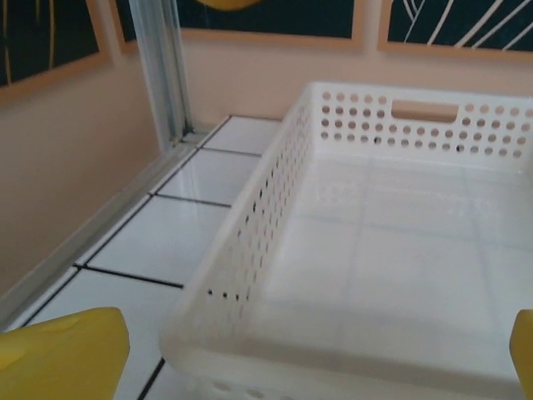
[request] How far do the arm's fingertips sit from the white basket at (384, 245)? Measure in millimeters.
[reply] 231 millimeters.
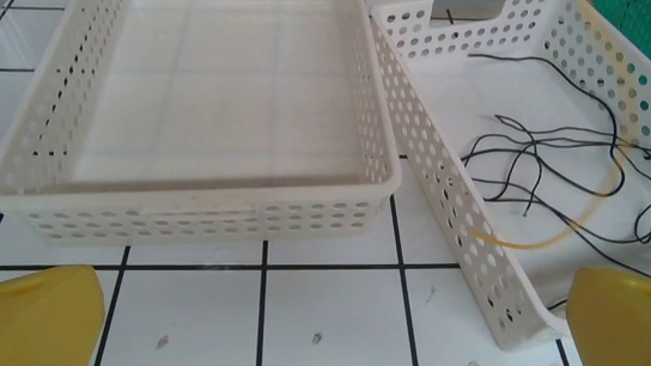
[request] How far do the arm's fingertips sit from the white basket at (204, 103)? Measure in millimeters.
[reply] 366 millimeters.
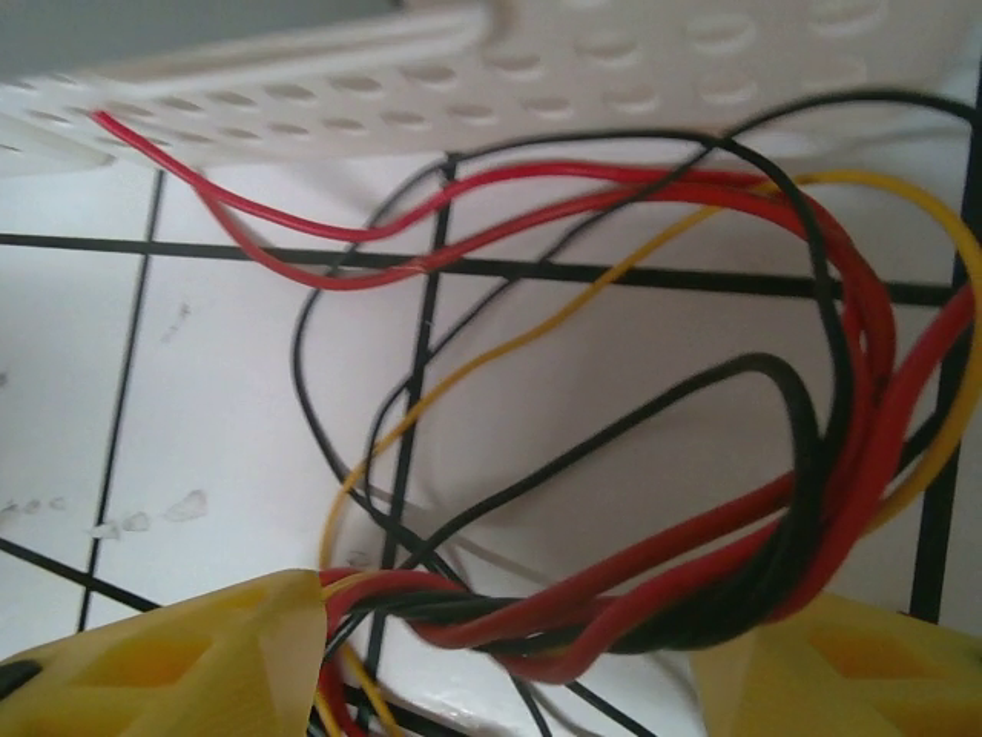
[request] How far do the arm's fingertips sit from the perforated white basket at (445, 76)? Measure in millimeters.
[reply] 86 millimeters.
